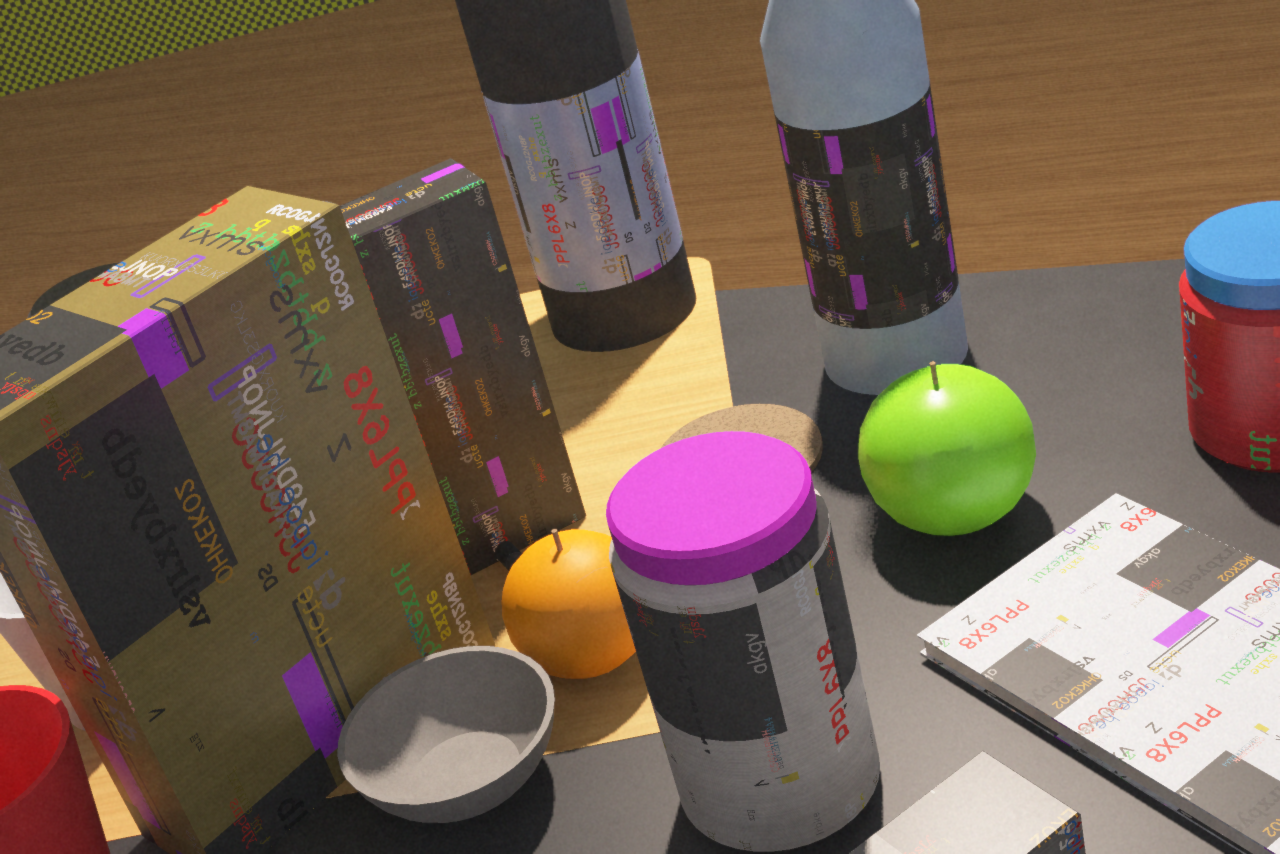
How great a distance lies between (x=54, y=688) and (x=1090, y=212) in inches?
77.19

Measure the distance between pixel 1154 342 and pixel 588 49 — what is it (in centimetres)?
32.6

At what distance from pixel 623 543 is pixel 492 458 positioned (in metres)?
0.240

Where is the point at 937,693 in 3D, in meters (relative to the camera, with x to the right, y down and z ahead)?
(0.120, 0.108, 0.706)

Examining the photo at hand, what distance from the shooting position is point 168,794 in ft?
2.235

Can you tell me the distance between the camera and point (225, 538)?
2.188ft

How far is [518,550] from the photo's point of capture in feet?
2.751

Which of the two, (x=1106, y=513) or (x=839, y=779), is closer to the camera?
(x=839, y=779)

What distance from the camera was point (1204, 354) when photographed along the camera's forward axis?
756mm

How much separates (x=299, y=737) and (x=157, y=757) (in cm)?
6.8

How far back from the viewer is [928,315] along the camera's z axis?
0.874 m

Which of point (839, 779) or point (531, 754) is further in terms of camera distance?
point (531, 754)

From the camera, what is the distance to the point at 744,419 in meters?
0.898

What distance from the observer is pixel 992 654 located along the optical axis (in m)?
0.702

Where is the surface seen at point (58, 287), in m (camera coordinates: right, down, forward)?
(-0.324, -0.078, 0.970)

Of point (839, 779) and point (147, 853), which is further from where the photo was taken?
point (147, 853)

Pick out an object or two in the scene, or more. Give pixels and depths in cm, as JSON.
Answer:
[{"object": "jar", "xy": [744, 639], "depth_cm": 59.2}, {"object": "box", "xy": [466, 358], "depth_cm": 79.6}]

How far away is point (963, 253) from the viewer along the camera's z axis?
2463 mm
